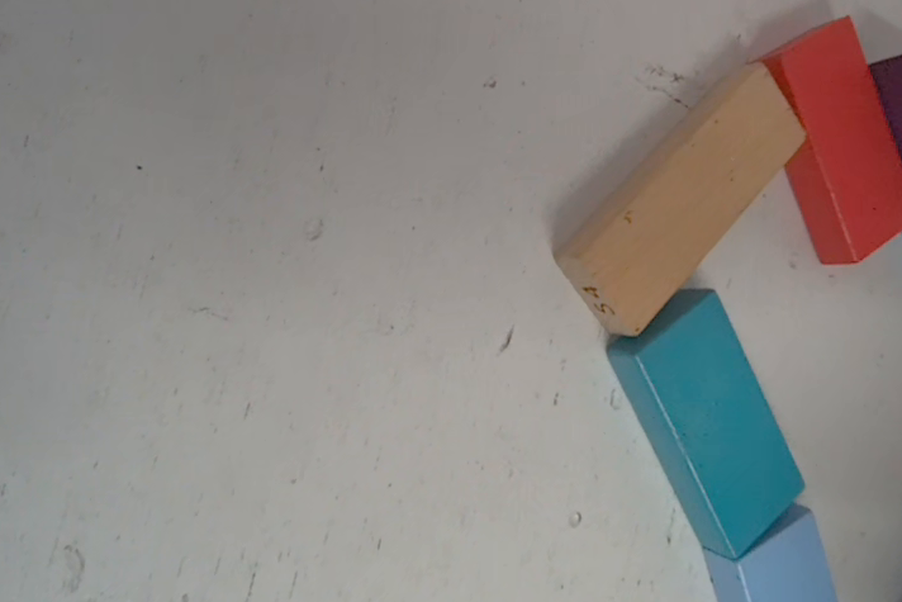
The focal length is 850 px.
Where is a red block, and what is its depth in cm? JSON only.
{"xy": [846, 174], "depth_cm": 24.4}
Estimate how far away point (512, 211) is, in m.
0.215
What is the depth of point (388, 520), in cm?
19.6
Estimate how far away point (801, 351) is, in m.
0.255
